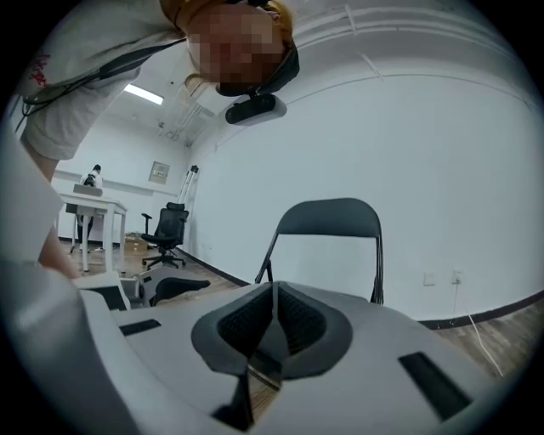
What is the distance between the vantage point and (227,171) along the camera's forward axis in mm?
1641

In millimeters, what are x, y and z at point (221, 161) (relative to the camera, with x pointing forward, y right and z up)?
(1782, -788, 860)

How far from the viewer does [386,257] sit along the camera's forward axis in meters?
0.60

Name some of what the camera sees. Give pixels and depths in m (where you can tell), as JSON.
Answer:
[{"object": "black office chair", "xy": [166, 224], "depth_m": 1.681}, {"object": "folding chair", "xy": [331, 221]}, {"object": "white desk", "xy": [89, 204]}]

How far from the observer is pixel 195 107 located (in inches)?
75.23

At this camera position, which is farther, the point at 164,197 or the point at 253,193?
the point at 164,197

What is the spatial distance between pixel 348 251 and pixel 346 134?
0.86 m

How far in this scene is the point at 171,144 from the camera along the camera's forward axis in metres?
2.63

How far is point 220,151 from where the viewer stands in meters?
1.85

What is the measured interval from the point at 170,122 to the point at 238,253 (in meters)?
3.47

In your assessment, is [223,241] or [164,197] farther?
[164,197]

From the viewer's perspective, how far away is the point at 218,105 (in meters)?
1.72

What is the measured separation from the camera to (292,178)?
104.6cm

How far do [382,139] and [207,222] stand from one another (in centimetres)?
216.7

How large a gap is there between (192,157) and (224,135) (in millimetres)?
1471

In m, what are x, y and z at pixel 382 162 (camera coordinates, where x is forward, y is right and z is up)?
(0.659, 0.725, 0.364)

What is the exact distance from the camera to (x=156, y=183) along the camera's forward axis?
7.979ft

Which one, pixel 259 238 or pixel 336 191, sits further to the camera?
pixel 259 238
